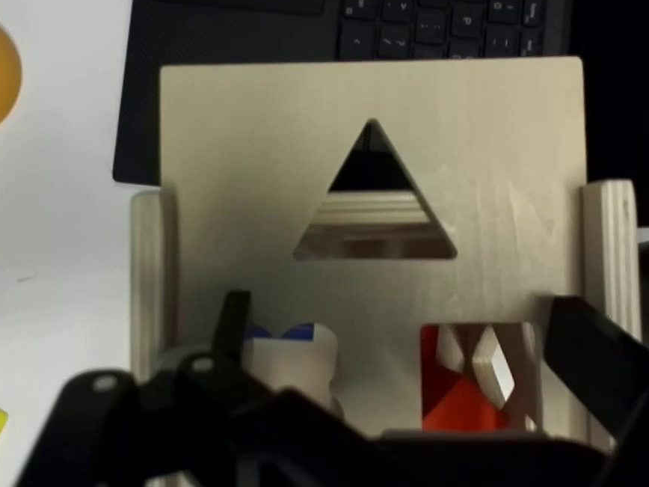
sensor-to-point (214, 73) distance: 0.162 metres.
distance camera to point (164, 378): 0.115 metres.
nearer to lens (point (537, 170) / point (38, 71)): Point (537, 170).
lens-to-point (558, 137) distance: 0.165 metres.
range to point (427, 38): 0.279 metres.
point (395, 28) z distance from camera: 0.279 metres.
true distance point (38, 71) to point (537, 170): 0.254 metres.
